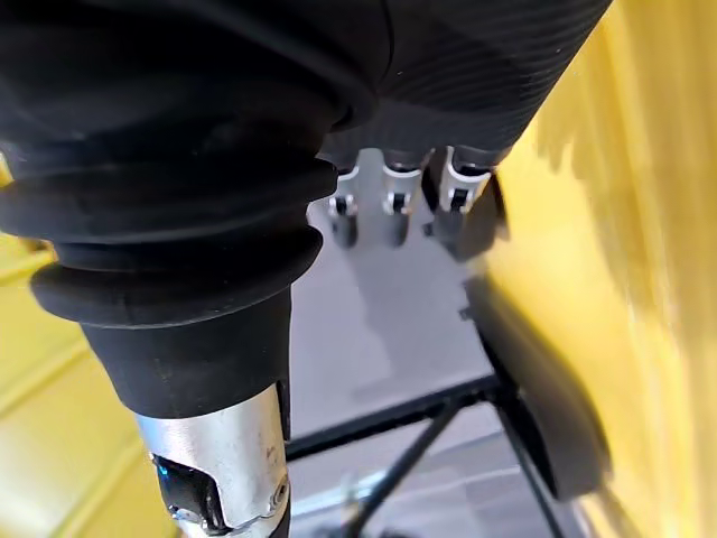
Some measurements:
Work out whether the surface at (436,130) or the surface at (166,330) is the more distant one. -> the surface at (436,130)
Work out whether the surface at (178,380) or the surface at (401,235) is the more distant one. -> the surface at (401,235)
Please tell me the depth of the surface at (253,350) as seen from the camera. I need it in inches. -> approx. 3.0 inches
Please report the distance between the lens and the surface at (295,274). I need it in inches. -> approx. 2.7 inches
